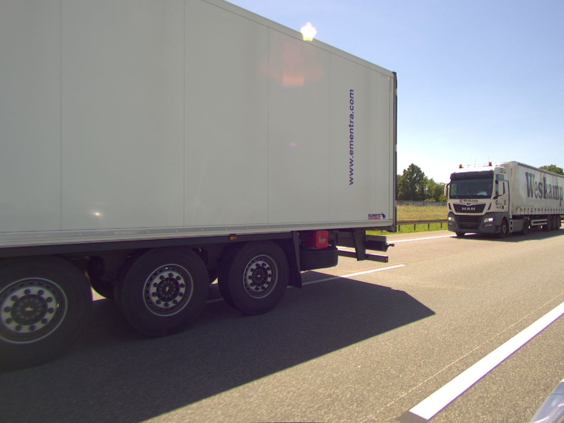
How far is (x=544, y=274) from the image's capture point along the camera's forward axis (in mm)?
7693

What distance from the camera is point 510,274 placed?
25.6 ft

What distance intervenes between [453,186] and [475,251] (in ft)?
26.5

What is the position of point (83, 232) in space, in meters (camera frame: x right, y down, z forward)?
(-1.93, 0.20, 3.48)

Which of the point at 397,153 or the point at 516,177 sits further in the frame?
the point at 516,177

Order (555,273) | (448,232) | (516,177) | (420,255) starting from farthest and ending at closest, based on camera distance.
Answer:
1. (448,232)
2. (516,177)
3. (420,255)
4. (555,273)

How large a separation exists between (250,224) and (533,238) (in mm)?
17391

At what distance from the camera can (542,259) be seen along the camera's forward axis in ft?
32.8

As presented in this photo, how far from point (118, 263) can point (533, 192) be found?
23.1m

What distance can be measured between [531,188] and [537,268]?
14.6m

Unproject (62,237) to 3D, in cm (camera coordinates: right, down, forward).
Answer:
(-211, 23, 343)

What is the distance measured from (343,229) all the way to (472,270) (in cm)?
403

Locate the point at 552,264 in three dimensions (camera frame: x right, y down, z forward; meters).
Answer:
(7.27, 1.36, 9.22)

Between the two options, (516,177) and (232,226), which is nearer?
(232,226)

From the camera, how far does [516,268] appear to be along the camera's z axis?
27.5 ft

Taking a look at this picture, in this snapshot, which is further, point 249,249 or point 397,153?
point 397,153

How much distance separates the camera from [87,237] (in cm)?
368

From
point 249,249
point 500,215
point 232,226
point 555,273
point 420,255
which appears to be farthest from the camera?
point 500,215

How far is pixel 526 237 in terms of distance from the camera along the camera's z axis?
17364 millimetres

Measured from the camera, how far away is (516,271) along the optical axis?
8.01 metres

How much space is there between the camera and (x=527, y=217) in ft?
65.2

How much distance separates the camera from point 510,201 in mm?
18101

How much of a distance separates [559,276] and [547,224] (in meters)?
20.3
